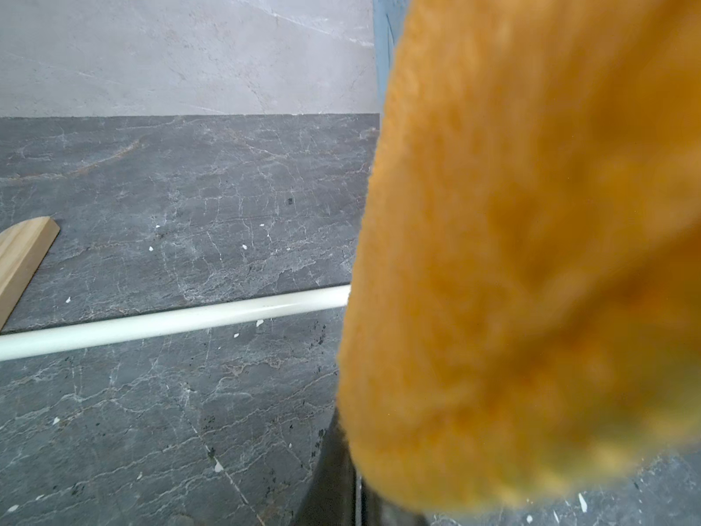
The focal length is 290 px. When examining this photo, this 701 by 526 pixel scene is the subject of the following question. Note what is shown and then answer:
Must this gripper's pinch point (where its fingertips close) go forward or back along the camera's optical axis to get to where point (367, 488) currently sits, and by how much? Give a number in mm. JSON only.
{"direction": "back", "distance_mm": 30}

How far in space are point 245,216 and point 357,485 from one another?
0.795 ft

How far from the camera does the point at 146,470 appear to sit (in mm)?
155

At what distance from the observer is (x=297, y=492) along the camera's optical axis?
0.15 meters

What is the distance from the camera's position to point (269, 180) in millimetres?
304

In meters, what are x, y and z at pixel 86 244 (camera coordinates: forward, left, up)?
(0.243, 0.211, 0.014)

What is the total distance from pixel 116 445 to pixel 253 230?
15.7cm

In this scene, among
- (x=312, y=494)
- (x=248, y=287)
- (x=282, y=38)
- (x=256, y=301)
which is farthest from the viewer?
(x=282, y=38)

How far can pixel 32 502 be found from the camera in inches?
5.74

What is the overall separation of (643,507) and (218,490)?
0.21 metres

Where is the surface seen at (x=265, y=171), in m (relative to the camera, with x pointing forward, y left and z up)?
(0.314, 0.090, 0.092)

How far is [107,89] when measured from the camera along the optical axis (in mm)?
364

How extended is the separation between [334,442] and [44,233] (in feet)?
0.94

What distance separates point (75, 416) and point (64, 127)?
33.6cm

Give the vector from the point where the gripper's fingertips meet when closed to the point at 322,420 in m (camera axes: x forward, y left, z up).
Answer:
(0.074, 0.019, -0.036)

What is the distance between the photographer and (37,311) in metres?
0.21

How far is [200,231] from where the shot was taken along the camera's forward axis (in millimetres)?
257

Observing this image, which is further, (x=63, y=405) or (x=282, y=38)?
(x=282, y=38)

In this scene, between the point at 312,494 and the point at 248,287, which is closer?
the point at 312,494

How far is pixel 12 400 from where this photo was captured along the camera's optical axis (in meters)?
0.17

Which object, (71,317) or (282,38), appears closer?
(71,317)

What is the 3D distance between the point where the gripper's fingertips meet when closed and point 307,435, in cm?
8.5

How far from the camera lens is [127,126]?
1.163ft

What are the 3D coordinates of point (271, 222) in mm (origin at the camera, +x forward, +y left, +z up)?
(268, 71, 35)

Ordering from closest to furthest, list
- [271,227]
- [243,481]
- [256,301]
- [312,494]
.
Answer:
[312,494] → [243,481] → [256,301] → [271,227]

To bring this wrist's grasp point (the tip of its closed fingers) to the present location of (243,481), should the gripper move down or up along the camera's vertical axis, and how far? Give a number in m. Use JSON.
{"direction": "down", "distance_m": 0.055}

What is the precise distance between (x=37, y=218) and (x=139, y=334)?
0.18 m
